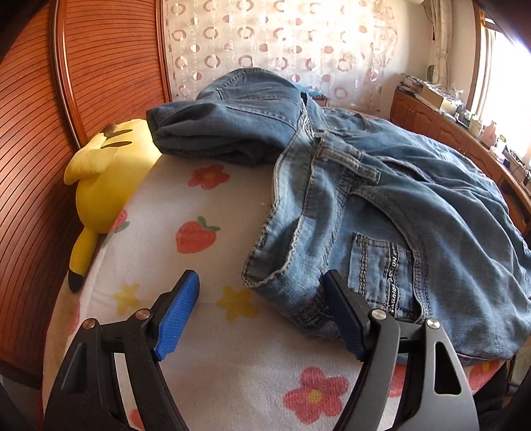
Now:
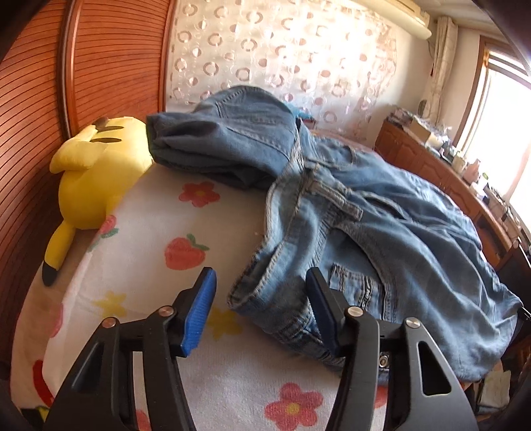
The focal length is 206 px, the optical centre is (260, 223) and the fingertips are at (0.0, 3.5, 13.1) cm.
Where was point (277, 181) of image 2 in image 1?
[285, 152]
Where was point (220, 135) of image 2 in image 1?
[219, 113]
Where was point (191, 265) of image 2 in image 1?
[202, 247]
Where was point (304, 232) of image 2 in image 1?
[323, 204]
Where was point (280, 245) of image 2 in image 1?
[299, 220]
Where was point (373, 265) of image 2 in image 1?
[398, 229]
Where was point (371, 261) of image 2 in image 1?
[396, 225]
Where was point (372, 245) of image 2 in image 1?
[395, 208]
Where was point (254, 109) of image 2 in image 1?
[255, 89]
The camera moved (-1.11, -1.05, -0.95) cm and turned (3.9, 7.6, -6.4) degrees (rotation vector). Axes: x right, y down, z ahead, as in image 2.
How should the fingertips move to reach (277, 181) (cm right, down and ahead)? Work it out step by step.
In image 1: (285, 152)
Lens distortion: too large to triangulate
Estimated depth ≈ 17.8 cm
Right of the camera = (x − centre x) × depth ÷ focal length = (277 − 260) × 17.8 ÷ 206 = 1.5 cm
Down from the camera = (y − centre y) × depth ÷ focal length = (181 − 223) × 17.8 ÷ 206 = -3.6 cm
Offset = (right, down, depth) − fingertips = (1.5, -3.6, 17.8) − (0.0, 3.5, 13.1) = (1.5, -7.1, 4.7) cm
Between the fingers? no
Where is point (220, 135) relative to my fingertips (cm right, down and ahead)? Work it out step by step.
In image 1: (219, 113)
Lens distortion: noticeable, but triangulation still works here
Without the rotation = (219, 113) rotated by (-3.9, -7.6, 6.4) degrees = (204, 122)
Parallax in x = 204 − 220 = -16 px
Pixels from centre = 204 − 260 = -56 px
Depth = (focal length × move right − pixels from centre × move ahead) ÷ parallax = (206 × (-1.11) − (-56) × (-0.95)) ÷ (-16) = (-228.66 − 53.2) ÷ (-16) = -281.86 ÷ (-16) = 17.6 cm
Right of the camera ≈ -3.7 cm
Down from the camera ≈ -8.2 cm
Offset = (right, down, depth) − fingertips = (-3.7, -8.2, 17.6) − (0.0, 3.5, 13.1) = (-3.7, -11.7, 4.5) cm
Between the fingers? no
